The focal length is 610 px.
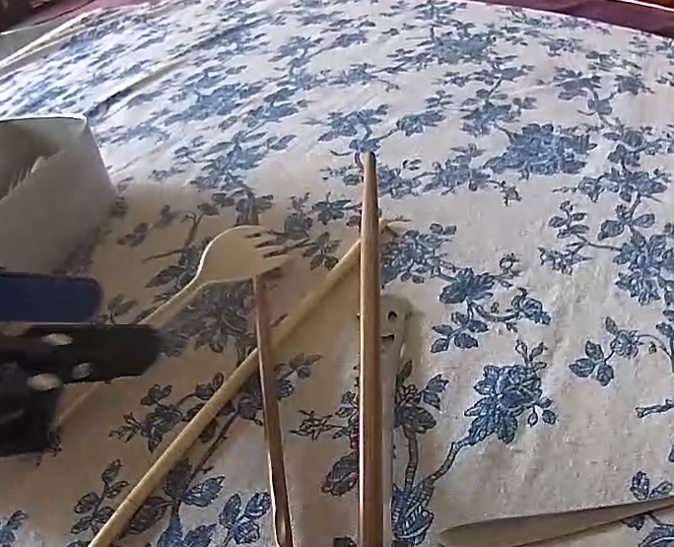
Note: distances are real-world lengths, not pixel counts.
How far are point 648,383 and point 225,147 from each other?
0.897 ft

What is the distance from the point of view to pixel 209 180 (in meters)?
0.34

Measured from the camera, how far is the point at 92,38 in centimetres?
66.8

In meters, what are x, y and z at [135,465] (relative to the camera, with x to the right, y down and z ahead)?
(-0.072, 0.065, 0.199)

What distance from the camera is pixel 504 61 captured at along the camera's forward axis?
1.415 feet

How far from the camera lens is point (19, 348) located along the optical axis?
145 millimetres

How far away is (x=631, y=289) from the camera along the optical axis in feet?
0.77

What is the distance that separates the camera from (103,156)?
38.9 centimetres

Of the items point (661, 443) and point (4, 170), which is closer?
point (661, 443)

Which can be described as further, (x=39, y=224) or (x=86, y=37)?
(x=86, y=37)

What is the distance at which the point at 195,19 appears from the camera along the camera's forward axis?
629 mm

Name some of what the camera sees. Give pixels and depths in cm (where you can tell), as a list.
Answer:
- brown chopstick (369,338)
- tray (48,180): 28.0 cm

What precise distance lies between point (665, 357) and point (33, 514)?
0.798 ft

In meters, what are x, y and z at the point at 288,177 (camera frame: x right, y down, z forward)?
(-0.026, -0.052, 0.328)

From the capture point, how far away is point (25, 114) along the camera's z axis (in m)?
0.50

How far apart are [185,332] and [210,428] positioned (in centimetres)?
5.2

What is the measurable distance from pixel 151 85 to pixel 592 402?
0.43m

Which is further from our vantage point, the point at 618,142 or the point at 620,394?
the point at 618,142
